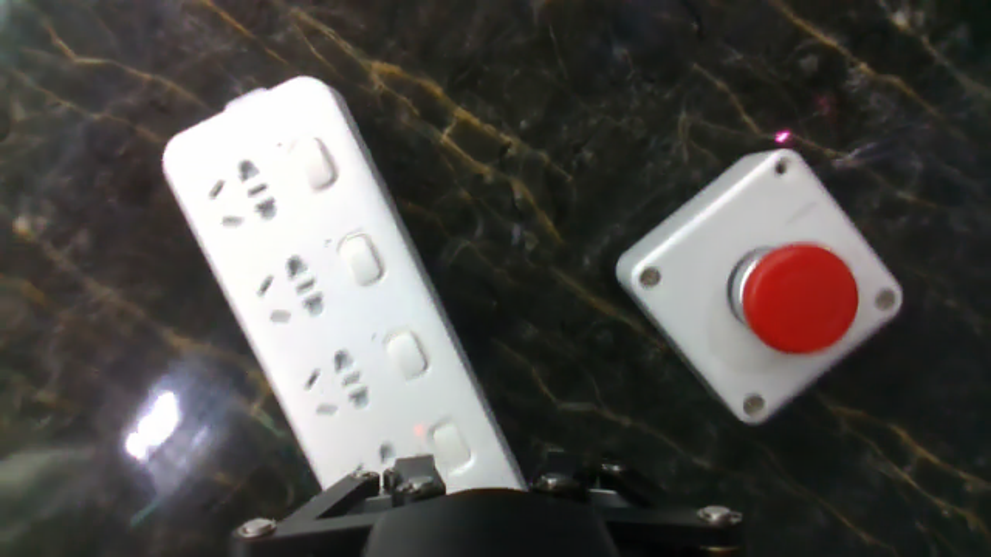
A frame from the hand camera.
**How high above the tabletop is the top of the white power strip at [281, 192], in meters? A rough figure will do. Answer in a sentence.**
It reaches 0.03 metres.

